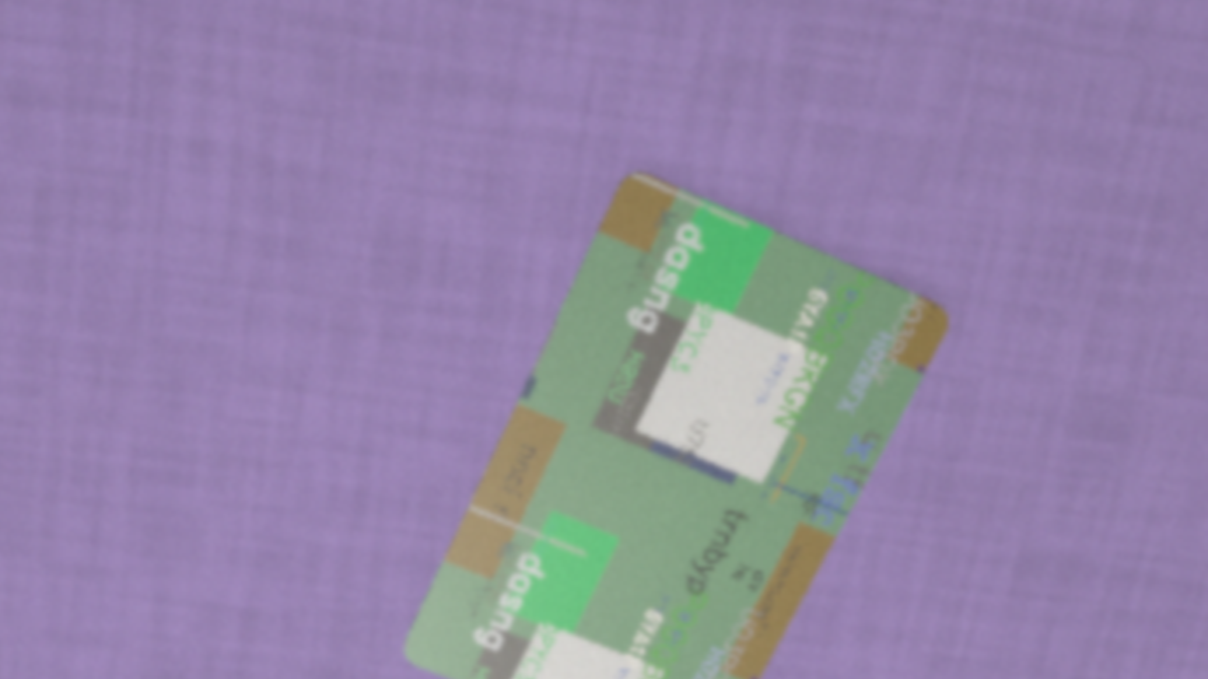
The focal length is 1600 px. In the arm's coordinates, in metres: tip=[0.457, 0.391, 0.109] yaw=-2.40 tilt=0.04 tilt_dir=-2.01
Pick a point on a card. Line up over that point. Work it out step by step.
Card: pixel (674, 467)
Spot straight below the gripper: (584, 274)
Offset right in the image ≈ 0.013 m
Offset up in the image ≈ -0.030 m
Image right, in the arm's axes = (cos(yaw), sin(yaw)) = (cos(-2.40), sin(-2.40)) = (-0.737, -0.675)
Image up, in the arm's axes = (-sin(yaw), cos(yaw)) = (0.675, -0.737)
Move = offset right × image right + offset up × image up = 0.013 × (-0.737, -0.675) + (-0.030) × (0.675, -0.737) = (-0.030, 0.013) m
New position = tip + move = (0.457, 0.391) + (-0.030, 0.013) = (0.427, 0.404) m
Distance to move = √((-0.030)² + 0.013²) = 0.033 m
Lined up already (within 0.02 m)? 0.033 ≥ 0.02, so no
